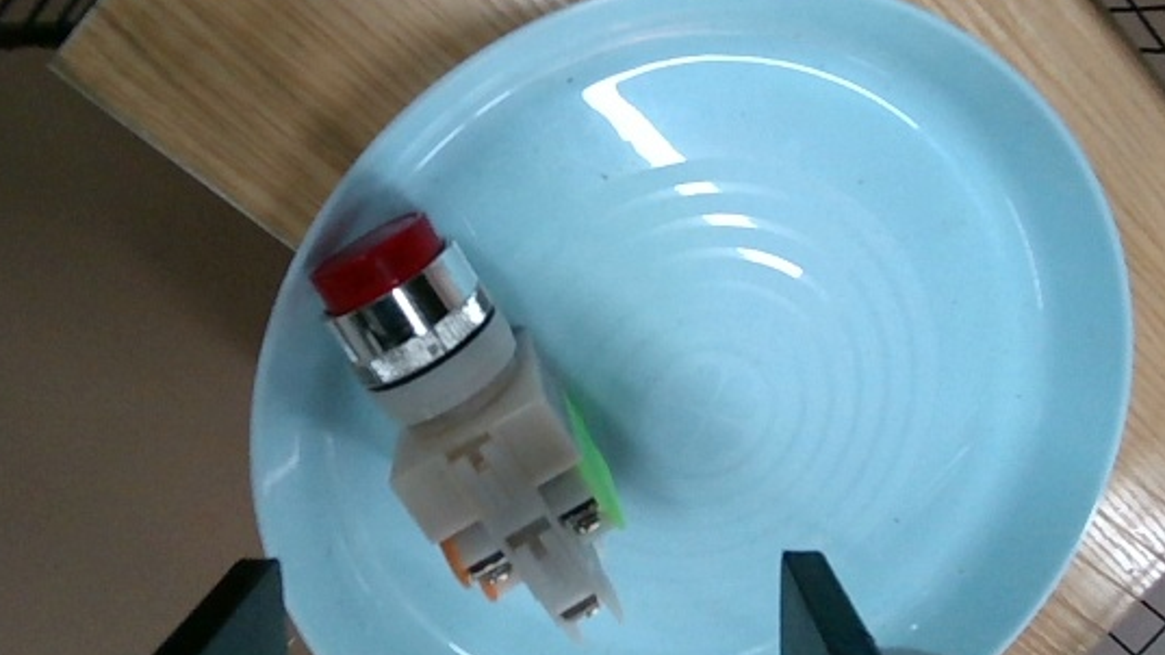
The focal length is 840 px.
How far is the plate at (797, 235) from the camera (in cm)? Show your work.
Real size ≈ 18.2 cm
Edge pixels: (259, 369), (1129, 369)
Apparent size = 1129 − 259 = 870 px
Depth = focal length × real size ÷ apparent size = 840 × 18.2 ÷ 870 = 17.6 cm
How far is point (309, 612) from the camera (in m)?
0.164
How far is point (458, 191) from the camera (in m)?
0.161
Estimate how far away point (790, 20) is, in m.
0.160
